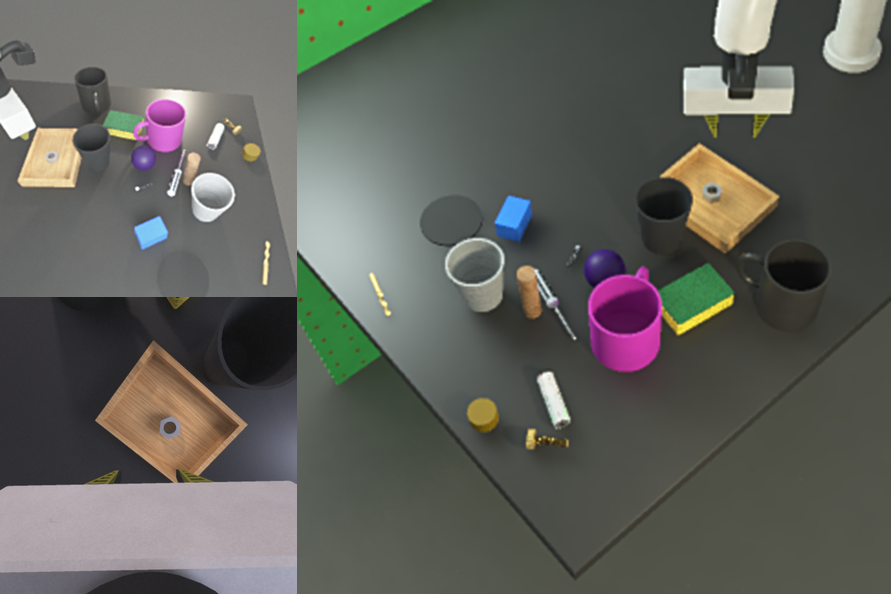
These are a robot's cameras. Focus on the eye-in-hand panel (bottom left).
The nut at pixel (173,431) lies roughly 10 cm from the fingertips.
